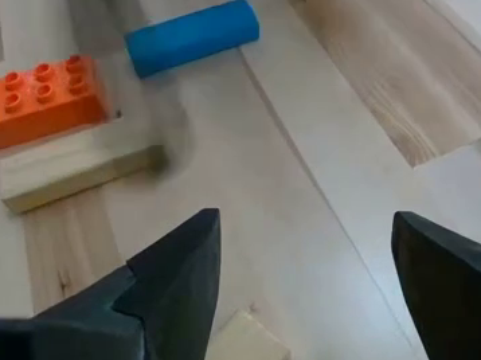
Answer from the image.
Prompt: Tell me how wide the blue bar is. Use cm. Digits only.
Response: 2.7

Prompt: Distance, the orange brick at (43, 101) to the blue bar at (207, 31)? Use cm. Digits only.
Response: 9.5

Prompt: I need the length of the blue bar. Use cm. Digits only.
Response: 7.4

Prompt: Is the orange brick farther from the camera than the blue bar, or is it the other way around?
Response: blue bar

